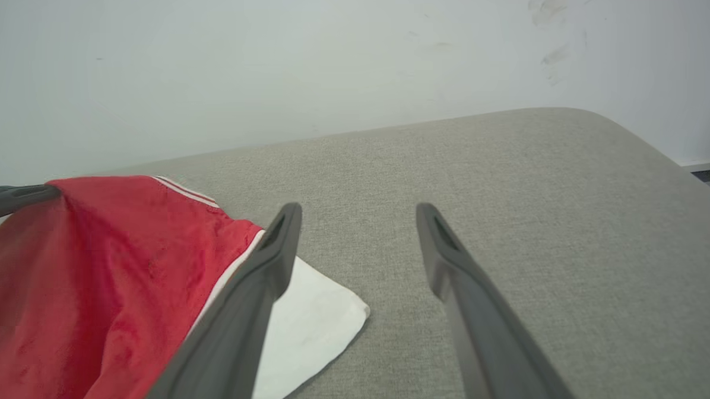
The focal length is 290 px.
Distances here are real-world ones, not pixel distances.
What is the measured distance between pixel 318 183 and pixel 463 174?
161 millimetres

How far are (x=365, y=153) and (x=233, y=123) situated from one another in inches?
14.44

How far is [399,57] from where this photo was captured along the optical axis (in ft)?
1.705

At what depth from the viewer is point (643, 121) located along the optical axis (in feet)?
1.916

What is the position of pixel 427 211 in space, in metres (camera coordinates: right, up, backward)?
(0.025, -0.004, -0.098)

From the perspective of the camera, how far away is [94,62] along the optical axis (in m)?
0.527

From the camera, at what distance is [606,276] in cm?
20.4

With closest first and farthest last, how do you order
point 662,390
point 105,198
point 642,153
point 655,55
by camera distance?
1. point 662,390
2. point 105,198
3. point 642,153
4. point 655,55

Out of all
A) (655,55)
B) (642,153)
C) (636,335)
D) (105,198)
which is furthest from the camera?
(655,55)

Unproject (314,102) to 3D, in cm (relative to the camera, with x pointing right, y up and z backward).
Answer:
(-8.0, 19.5, -57.3)

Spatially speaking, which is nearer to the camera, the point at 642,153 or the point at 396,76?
the point at 642,153

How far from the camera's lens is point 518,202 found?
269mm

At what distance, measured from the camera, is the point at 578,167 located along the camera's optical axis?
0.298m

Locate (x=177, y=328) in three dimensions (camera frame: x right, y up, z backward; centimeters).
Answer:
(-13.1, -9.5, -21.0)

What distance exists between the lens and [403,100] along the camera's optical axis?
0.569m

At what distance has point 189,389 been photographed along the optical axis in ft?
0.170

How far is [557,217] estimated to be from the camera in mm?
251

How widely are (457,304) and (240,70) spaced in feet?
1.935

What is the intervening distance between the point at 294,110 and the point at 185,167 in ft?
0.791

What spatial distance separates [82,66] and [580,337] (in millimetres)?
838

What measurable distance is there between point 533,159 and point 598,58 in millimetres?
390

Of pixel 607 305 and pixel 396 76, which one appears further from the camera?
pixel 396 76

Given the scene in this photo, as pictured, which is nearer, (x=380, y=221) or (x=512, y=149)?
(x=380, y=221)
